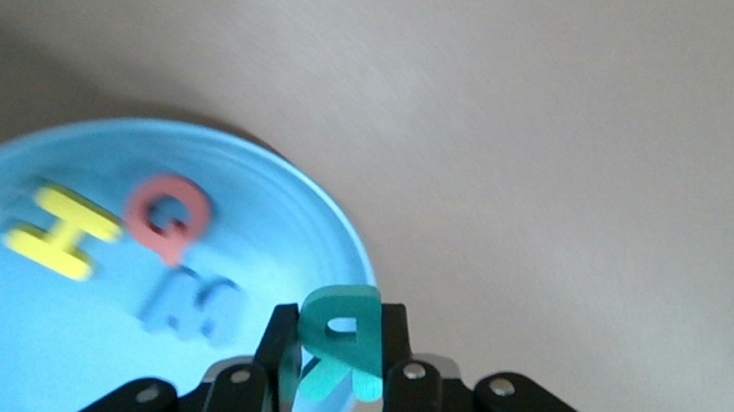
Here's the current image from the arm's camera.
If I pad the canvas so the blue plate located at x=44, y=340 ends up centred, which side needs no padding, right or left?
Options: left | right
right
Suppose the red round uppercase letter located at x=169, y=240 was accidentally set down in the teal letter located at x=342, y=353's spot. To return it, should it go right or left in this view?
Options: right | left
left
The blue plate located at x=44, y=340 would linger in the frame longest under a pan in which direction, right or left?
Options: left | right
left
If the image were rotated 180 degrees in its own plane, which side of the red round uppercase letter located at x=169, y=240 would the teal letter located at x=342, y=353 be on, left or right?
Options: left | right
left
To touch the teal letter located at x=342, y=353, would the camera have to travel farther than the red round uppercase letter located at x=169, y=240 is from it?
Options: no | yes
no
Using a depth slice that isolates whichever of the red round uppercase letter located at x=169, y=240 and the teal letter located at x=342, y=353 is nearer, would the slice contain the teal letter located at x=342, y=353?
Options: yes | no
yes
